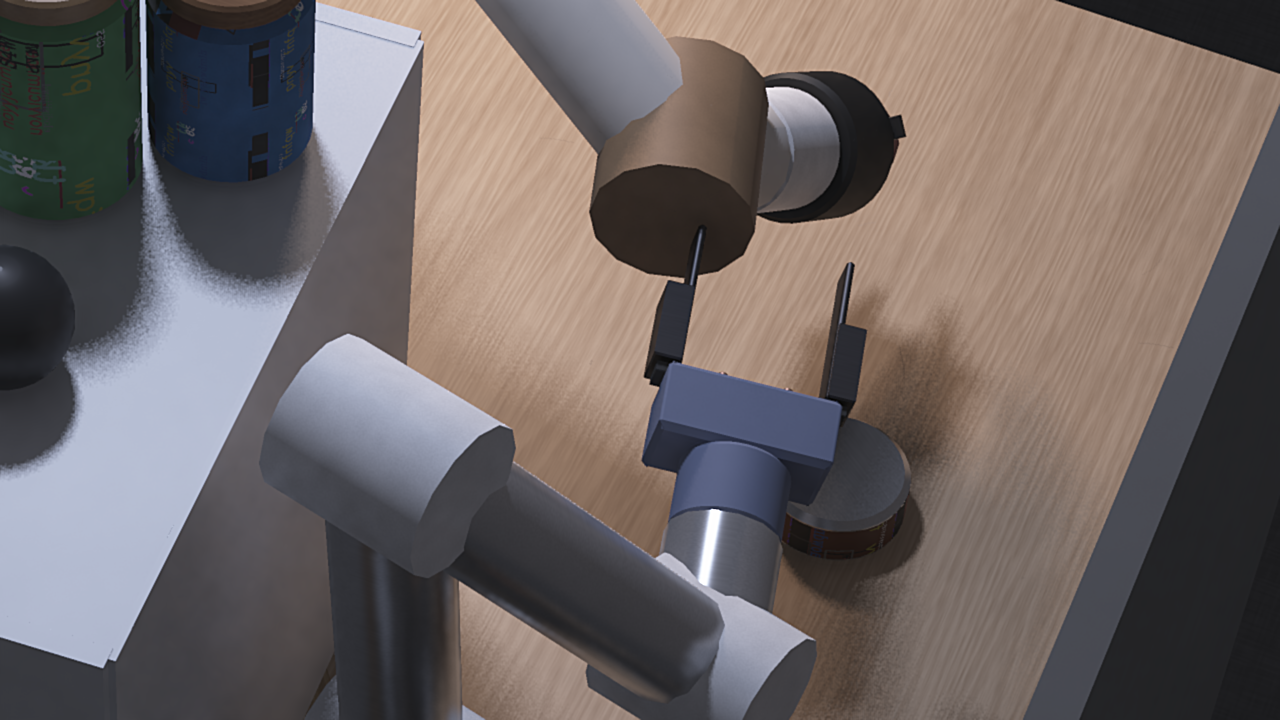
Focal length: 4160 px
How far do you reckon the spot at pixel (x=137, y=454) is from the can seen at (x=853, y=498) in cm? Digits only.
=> 57
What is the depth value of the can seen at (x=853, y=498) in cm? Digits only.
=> 235
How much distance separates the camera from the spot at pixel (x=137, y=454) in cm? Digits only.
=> 189
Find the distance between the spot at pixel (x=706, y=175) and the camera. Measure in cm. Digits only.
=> 213
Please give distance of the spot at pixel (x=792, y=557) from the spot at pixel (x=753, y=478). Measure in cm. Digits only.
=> 31
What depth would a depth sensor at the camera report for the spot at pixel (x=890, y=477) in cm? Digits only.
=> 236
